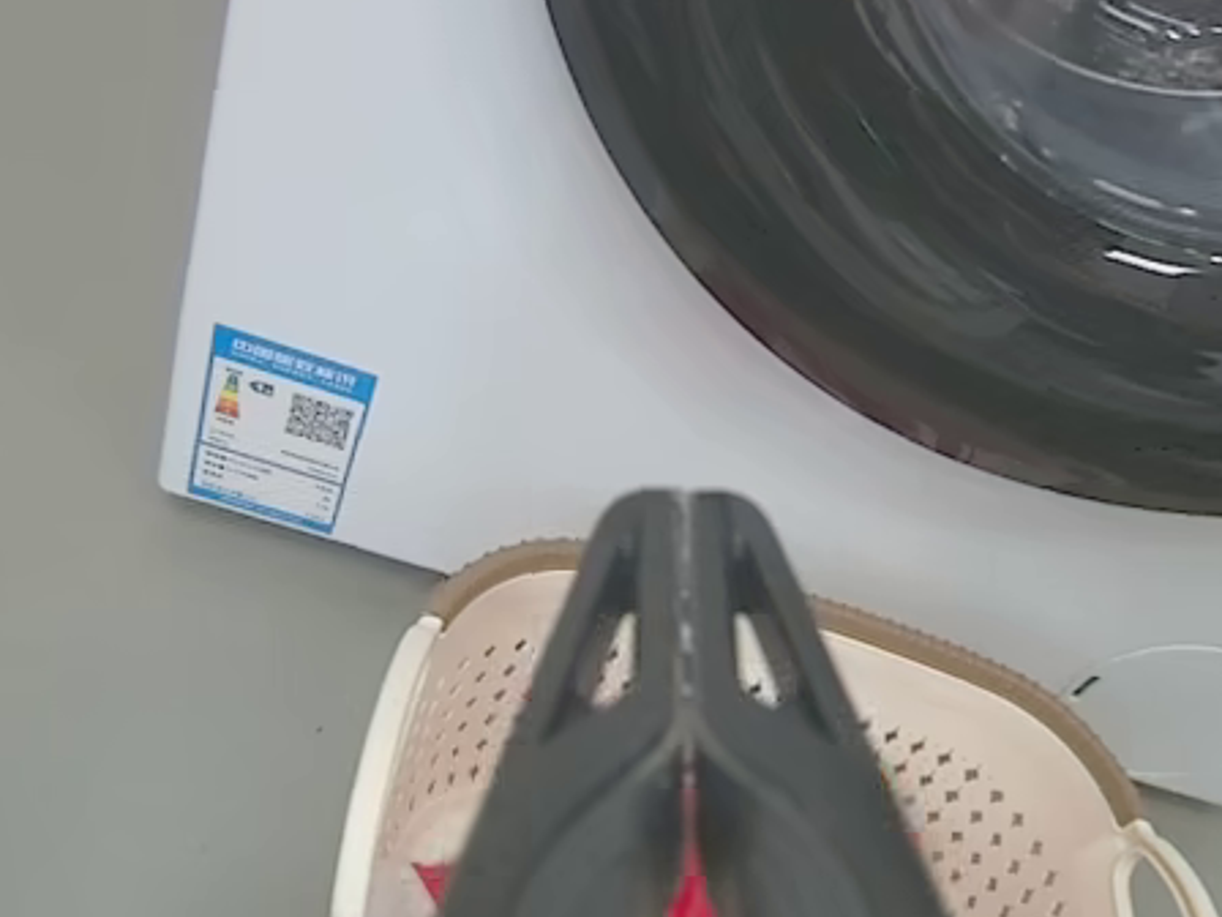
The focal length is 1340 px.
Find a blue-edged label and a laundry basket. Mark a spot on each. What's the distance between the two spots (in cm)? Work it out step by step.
Blue-edged label: at (287, 397), depth ≈ 56.1 cm
Laundry basket: at (1002, 773), depth ≈ 55.9 cm
Offset across the image ≈ 33.9 cm
Depth offset = 56.1 - 55.9 = 0.2 cm
Straight-line distance = √(offset across the image² + depth offset²) = √(33.9² + 0.2²) = 33.9 cm
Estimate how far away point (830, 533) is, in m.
0.59
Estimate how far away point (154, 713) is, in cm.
55.5
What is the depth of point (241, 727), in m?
0.56
